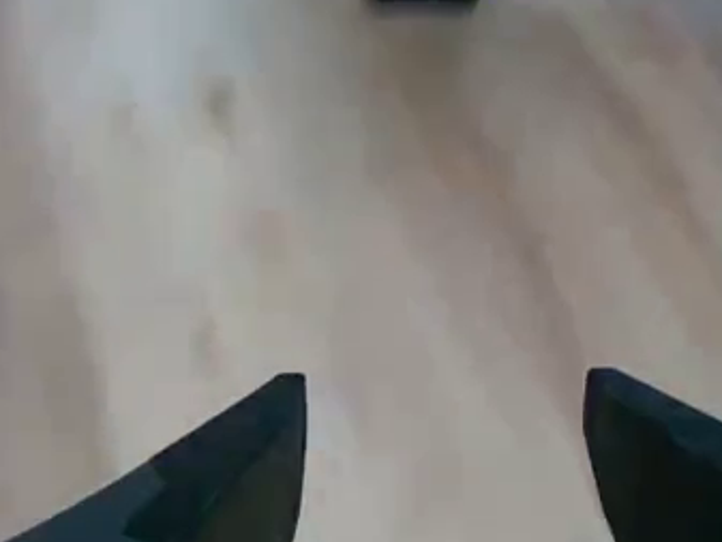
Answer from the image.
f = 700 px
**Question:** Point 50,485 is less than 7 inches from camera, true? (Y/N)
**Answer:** N

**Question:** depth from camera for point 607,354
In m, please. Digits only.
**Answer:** 0.328

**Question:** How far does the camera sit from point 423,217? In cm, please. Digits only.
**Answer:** 34.4

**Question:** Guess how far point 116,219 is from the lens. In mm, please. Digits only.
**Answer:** 308

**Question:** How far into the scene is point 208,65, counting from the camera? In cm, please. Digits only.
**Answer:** 36.0

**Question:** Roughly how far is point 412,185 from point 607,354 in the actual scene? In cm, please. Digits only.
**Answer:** 12.7

